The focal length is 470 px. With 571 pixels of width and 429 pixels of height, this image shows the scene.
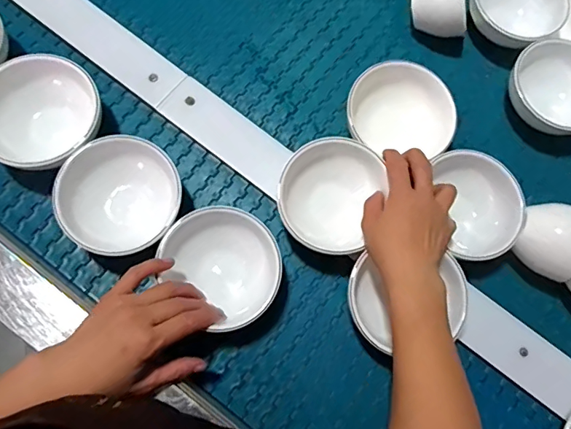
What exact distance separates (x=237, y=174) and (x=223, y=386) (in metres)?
0.218

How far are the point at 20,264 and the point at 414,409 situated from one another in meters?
0.362

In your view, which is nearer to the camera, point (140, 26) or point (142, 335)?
point (142, 335)

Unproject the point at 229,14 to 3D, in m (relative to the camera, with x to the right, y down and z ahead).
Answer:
(-0.067, -0.242, 0.569)

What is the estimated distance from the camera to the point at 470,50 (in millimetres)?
574

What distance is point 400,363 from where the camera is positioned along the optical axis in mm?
371

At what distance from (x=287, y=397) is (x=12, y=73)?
41.8 cm

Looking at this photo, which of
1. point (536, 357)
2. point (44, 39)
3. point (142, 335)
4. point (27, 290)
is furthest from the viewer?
point (44, 39)

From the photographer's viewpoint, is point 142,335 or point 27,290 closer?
point 142,335

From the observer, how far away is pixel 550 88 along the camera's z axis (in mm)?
542

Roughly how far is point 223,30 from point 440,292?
0.389 metres

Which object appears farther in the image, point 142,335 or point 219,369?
point 219,369

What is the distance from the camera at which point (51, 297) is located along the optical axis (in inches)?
17.32

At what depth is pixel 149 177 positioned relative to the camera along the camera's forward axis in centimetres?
49.0

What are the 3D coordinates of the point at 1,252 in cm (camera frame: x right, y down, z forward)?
(-25.6, 3.4, 42.8)

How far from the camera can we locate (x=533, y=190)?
1.722ft

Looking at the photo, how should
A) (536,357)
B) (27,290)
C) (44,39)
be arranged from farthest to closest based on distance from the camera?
(44,39), (536,357), (27,290)

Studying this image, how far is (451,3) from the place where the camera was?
1.758 ft

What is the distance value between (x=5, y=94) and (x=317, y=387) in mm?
428

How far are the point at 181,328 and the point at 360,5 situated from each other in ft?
1.447

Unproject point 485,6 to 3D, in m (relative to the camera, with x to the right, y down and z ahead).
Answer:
(0.251, -0.261, 0.583)

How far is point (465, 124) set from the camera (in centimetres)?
55.1

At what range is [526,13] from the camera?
1.888ft
